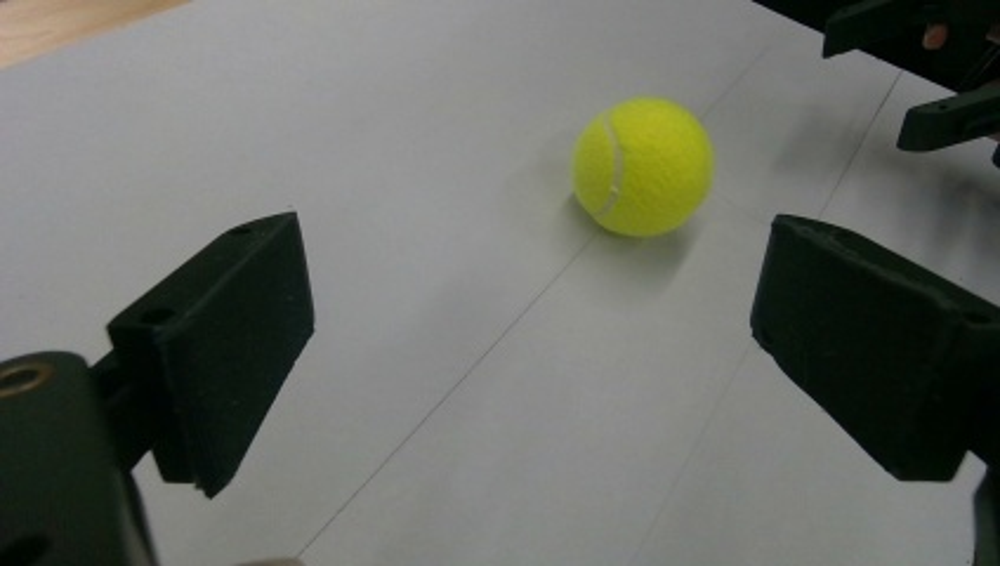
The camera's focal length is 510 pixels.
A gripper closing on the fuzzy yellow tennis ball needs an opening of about 0.061 metres.
